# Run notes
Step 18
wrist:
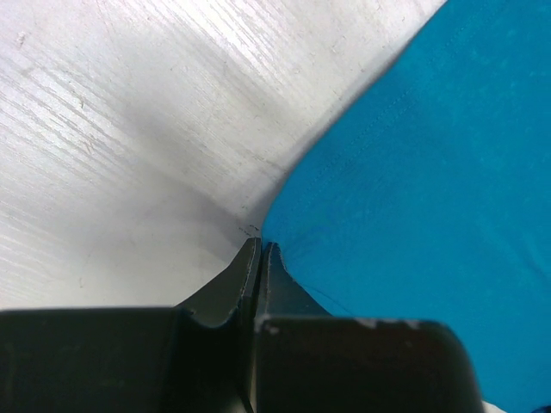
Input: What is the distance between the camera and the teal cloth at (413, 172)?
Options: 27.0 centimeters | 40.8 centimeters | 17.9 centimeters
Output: 17.9 centimeters
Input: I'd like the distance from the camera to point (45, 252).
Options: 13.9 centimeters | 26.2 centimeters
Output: 13.9 centimeters
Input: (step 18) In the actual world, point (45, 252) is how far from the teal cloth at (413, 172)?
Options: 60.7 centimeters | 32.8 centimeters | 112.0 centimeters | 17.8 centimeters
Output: 17.8 centimeters
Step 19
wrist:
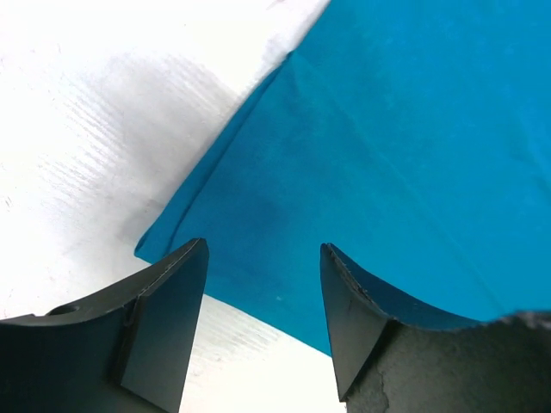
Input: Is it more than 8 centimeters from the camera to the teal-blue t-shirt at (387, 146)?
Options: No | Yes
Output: Yes
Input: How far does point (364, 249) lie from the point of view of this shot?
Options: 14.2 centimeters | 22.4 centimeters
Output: 22.4 centimeters
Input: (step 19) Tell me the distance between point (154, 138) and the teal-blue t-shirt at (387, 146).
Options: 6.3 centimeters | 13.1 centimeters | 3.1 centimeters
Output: 13.1 centimeters
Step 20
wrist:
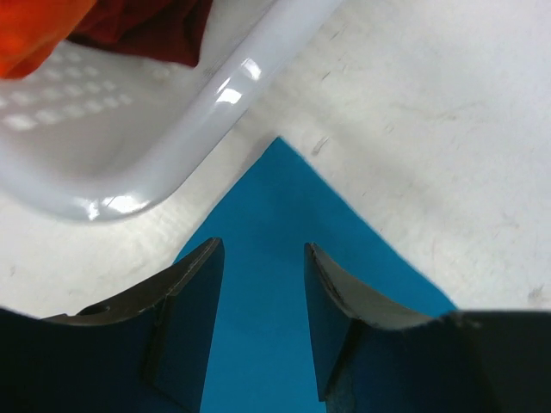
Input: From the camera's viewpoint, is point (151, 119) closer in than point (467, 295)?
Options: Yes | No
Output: Yes
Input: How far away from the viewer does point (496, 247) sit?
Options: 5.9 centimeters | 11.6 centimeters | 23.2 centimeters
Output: 23.2 centimeters
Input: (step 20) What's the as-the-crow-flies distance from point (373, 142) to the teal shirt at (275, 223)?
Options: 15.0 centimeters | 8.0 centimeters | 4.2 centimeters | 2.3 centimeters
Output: 8.0 centimeters
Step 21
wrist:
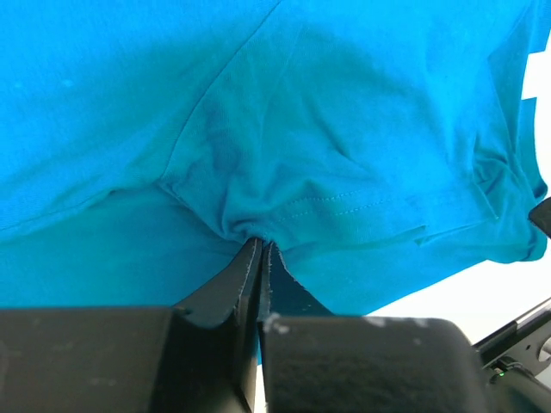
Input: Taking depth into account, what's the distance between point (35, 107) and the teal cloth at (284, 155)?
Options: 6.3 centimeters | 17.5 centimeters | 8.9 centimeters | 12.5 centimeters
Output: 8.9 centimeters
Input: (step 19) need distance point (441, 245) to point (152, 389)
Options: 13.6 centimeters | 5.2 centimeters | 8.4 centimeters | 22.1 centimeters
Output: 22.1 centimeters
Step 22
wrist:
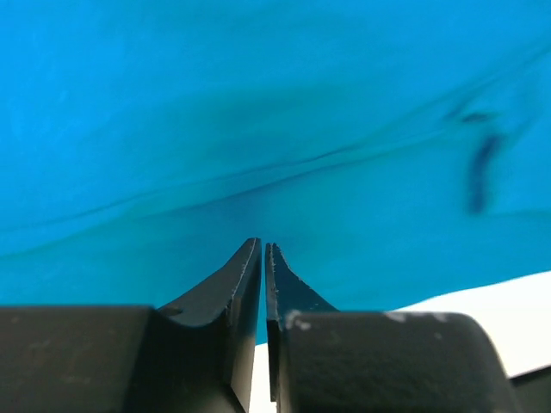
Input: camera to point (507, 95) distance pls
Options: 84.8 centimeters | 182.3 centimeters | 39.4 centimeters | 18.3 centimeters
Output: 18.3 centimeters
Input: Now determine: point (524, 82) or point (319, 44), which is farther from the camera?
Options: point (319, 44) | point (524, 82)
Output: point (524, 82)
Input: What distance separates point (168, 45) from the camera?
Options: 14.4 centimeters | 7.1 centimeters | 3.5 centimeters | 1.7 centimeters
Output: 14.4 centimeters
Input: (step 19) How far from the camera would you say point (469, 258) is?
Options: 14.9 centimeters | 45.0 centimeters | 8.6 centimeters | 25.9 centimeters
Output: 25.9 centimeters
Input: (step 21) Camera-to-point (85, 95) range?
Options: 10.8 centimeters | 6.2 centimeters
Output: 10.8 centimeters
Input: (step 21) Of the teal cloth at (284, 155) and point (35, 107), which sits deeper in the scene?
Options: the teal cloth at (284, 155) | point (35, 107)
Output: the teal cloth at (284, 155)
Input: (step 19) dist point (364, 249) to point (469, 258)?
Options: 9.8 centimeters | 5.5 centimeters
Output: 9.8 centimeters
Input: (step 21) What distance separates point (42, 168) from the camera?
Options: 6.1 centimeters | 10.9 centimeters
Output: 10.9 centimeters
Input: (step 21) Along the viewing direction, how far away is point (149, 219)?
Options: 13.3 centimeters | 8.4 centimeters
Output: 13.3 centimeters
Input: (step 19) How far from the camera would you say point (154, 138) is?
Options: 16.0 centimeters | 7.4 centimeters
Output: 16.0 centimeters
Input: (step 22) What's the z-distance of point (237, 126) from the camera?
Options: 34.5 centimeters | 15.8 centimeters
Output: 15.8 centimeters
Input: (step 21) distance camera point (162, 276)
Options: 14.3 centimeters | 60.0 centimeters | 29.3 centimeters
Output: 14.3 centimeters
